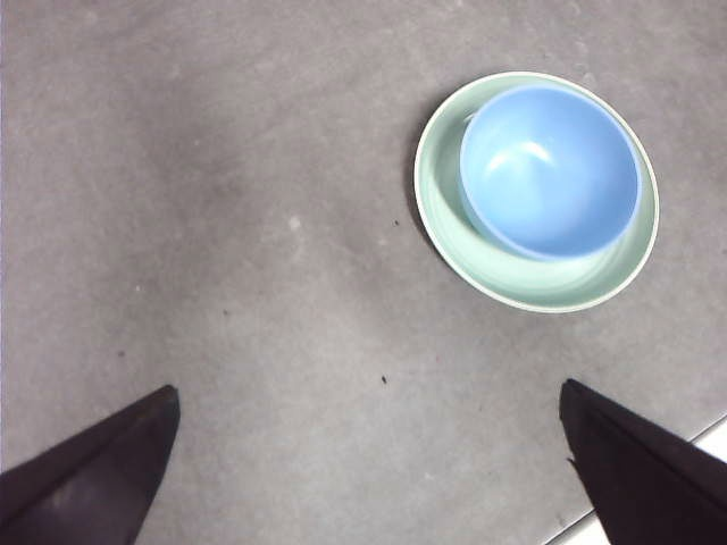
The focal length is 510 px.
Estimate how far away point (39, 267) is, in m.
0.361
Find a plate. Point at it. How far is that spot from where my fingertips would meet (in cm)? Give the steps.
Where the fingertips would meet: pixel (376, 397), depth ≈ 12.3 cm
Plate: pixel (545, 285), depth ≈ 40.3 cm
Forward = object depth − fingertip depth = 40.3 − 12.3 = 28.0 cm
Right of the fingertips ≈ 13.5 cm
Down from the fingertips ≈ -2.0 cm
Straight-line distance = √(forward² + right² + down²) = √(28.0² + 13.5² + (-2.0)²) = 31.1 cm
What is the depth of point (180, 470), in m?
0.342
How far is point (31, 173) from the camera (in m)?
0.376
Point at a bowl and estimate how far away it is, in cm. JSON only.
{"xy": [548, 170], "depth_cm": 42.6}
